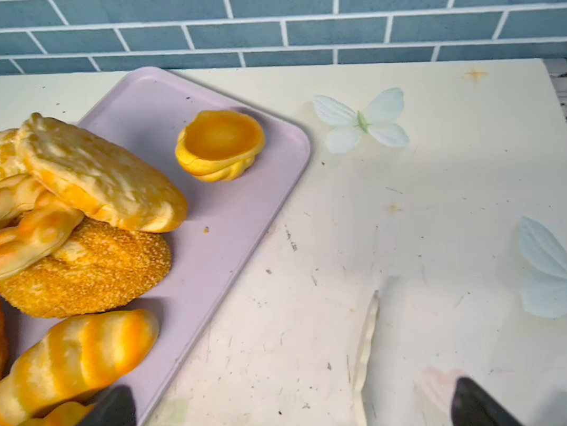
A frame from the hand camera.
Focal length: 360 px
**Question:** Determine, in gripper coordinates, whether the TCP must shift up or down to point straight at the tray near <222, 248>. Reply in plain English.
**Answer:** It's down.

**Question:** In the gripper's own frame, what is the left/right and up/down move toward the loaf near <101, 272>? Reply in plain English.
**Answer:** Move the gripper 15.1 cm to the left and 9.7 cm down.

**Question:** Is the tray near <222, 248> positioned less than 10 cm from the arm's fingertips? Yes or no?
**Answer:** no

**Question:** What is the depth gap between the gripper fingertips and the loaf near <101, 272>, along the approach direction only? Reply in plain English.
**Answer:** About 17.6 cm.

